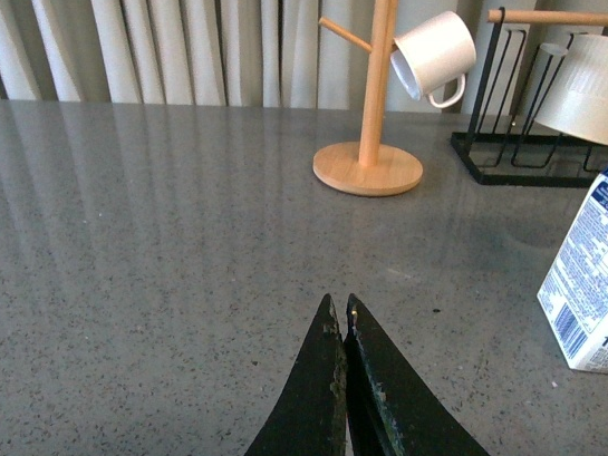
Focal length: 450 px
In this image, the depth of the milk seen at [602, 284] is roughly 10.6 in.
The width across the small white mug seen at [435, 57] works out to 3.4 in.
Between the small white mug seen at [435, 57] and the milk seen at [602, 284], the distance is 10.4 in.
